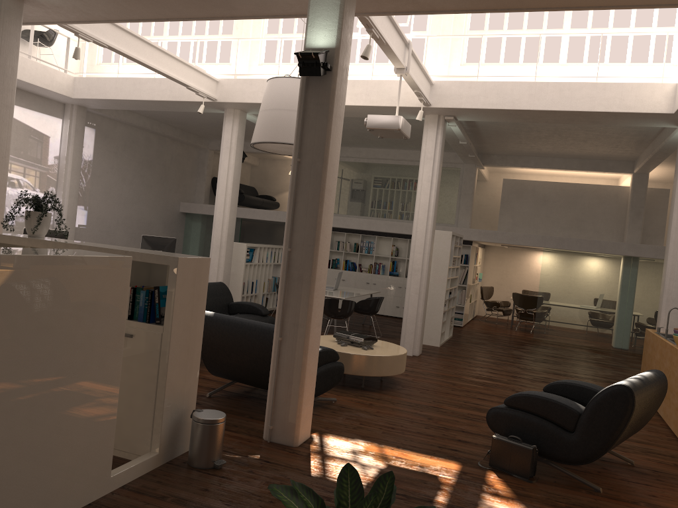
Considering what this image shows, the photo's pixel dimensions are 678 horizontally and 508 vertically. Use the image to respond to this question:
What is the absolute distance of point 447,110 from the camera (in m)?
11.6

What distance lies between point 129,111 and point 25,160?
3677 mm

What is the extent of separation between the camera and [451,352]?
13122mm

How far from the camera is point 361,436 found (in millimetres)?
6759

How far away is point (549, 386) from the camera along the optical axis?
7.23 m

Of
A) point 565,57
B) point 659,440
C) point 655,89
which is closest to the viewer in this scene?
point 659,440

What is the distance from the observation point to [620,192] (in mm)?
17245

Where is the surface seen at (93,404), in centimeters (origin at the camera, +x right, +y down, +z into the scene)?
(-186, 114, 443)

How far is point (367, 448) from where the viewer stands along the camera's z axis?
6386 mm

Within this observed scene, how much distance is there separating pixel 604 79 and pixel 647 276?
22.8 ft

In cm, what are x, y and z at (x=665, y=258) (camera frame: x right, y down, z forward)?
(607, 9, 1090)

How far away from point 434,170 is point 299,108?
6.37 metres

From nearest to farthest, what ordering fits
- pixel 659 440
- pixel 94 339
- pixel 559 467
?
pixel 94 339 < pixel 559 467 < pixel 659 440

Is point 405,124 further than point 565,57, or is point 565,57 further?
point 565,57

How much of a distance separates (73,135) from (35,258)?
12.8 meters

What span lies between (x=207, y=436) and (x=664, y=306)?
8.94 m

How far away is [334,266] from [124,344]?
1379 cm

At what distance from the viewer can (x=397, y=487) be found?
5.43 meters

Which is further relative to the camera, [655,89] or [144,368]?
[655,89]

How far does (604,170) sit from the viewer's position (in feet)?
55.4

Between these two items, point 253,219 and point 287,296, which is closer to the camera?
point 287,296

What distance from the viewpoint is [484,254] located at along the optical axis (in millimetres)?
21674

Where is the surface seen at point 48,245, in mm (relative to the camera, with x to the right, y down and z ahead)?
(-2848, -81, 5760)
